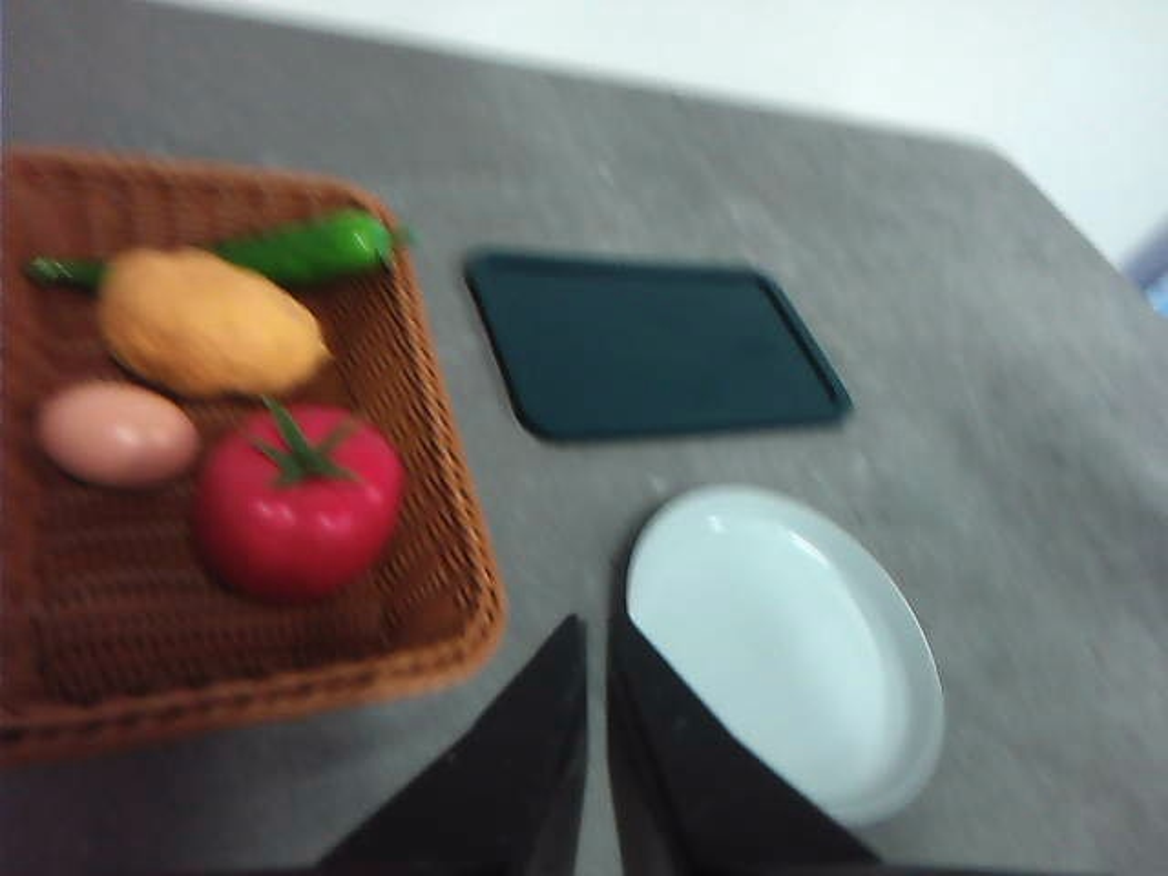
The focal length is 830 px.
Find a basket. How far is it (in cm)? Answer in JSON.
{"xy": [440, 621], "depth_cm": 34.0}
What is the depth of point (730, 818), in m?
0.072
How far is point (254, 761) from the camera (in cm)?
32.3
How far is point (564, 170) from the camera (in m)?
0.676
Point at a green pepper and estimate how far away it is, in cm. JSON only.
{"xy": [312, 245], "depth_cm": 41.7}
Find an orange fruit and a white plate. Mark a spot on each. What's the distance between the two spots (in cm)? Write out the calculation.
Orange fruit: pixel (203, 323), depth ≈ 36.0 cm
White plate: pixel (805, 641), depth ≈ 46.4 cm
Gap in the image plane ≈ 33.0 cm
Depth gap = 46.4 − 36.0 = 10.4 cm
Straight-line distance = √(gap in the image plane² + depth gap²) = √(33.0² + 10.4²) = 34.6 cm
